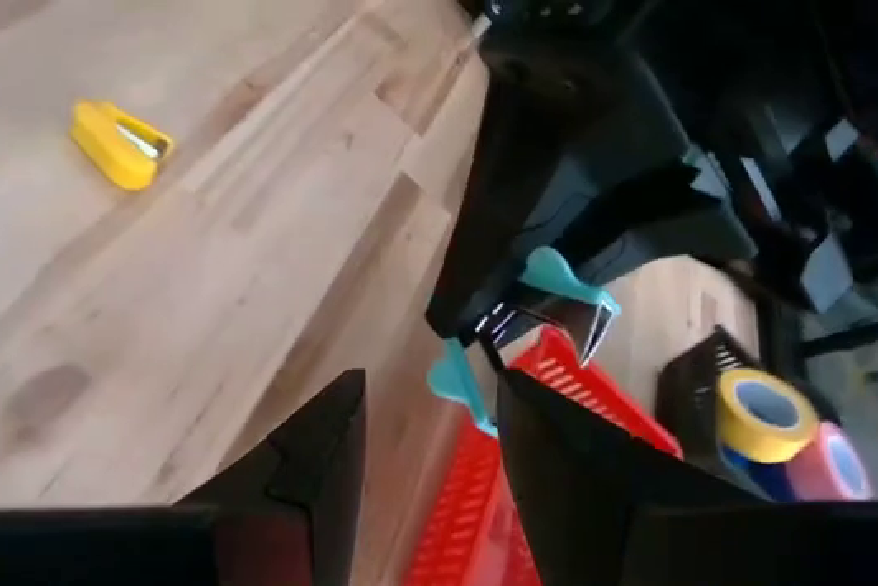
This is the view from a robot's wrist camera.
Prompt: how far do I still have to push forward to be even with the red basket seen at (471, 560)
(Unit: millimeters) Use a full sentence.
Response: Along where the gripper points, the separation between its tips and the red basket seen at (471, 560) is 55 mm.

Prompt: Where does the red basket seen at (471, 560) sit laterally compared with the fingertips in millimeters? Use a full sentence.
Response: Measured left/right from the fingertips, the red basket seen at (471, 560) sits 20 mm right.

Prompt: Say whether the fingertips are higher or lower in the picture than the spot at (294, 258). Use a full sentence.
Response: In the picture, the fingertips appear lower than the spot at (294, 258).

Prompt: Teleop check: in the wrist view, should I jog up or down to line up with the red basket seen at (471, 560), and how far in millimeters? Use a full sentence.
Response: According to the wrist camera, the red basket seen at (471, 560) sits relative to the claw's center line at 105 mm down.

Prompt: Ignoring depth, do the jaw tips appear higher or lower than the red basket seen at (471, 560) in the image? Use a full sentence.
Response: The jaw tips are higher in the image.

